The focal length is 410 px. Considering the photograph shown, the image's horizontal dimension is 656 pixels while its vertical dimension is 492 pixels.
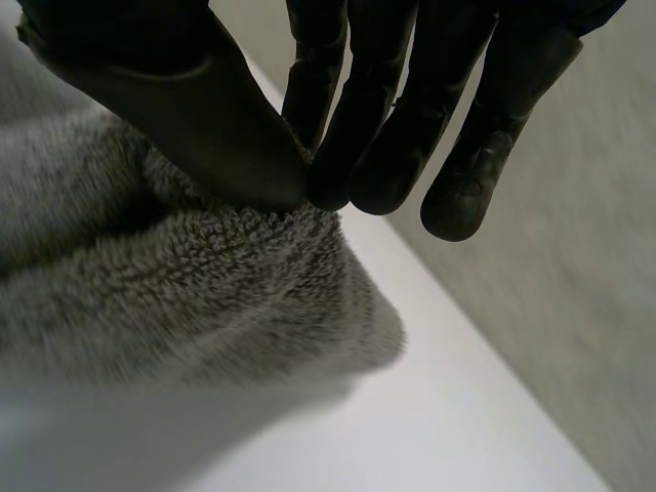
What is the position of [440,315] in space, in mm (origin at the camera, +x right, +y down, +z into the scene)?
(170, 106, 591)

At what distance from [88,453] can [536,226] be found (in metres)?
0.592

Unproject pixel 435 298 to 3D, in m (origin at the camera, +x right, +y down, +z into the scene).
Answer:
(0.167, 0.085, 0.611)

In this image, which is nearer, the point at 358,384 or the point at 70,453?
the point at 70,453

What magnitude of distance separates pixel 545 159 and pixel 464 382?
334mm

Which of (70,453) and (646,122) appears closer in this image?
(70,453)

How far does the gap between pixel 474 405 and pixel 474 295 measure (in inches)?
7.26

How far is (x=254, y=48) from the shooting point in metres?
0.791

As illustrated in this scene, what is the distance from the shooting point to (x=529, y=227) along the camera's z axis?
594 millimetres

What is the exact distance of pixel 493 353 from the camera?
0.623 meters

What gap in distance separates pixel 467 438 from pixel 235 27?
825 millimetres

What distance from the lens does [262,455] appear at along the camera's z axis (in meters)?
0.322

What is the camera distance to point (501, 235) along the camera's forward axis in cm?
61.4

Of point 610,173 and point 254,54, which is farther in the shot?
point 254,54

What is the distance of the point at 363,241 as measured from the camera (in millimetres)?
582

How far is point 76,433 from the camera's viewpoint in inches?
10.20

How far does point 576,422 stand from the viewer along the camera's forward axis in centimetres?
59.1
